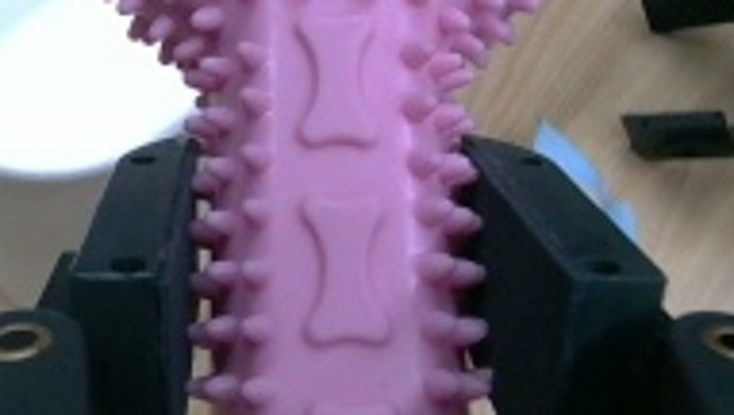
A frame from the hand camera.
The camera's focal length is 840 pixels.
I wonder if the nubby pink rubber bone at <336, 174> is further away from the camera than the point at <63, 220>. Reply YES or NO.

NO

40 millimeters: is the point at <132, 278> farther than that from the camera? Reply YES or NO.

YES

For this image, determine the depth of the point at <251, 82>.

About 8.3 centimeters

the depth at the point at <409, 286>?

About 8.0 centimeters

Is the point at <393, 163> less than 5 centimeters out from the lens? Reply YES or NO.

NO

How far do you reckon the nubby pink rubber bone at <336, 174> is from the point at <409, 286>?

About 1.3 centimeters

